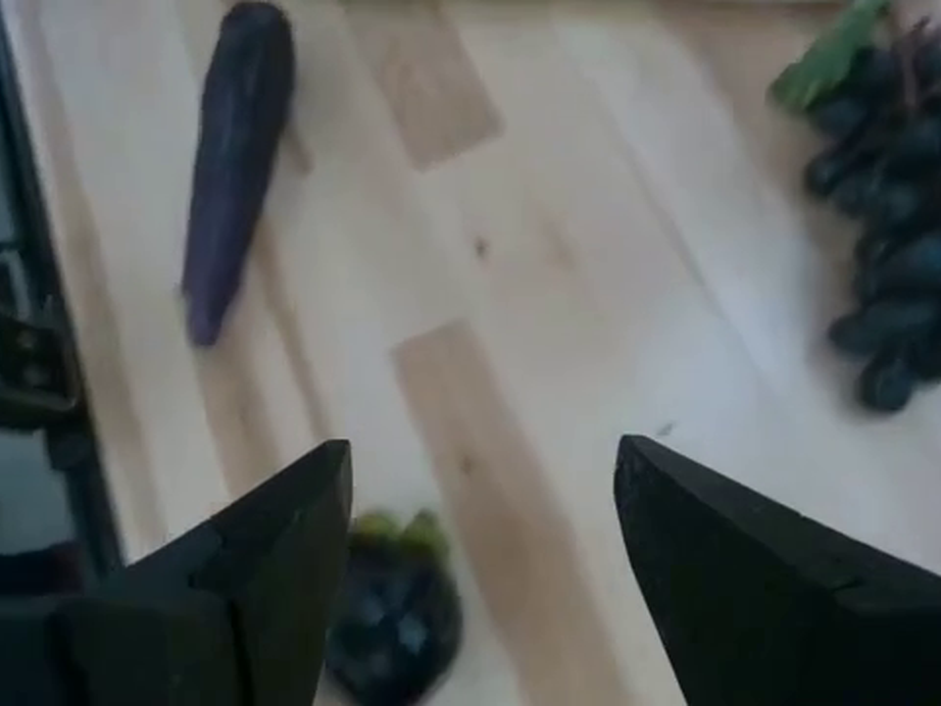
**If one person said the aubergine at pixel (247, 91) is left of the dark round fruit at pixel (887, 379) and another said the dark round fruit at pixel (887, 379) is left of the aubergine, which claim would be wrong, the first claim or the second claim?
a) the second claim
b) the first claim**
a

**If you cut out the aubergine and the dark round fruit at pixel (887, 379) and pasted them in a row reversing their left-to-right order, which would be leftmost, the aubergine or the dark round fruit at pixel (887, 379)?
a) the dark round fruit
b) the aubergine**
a

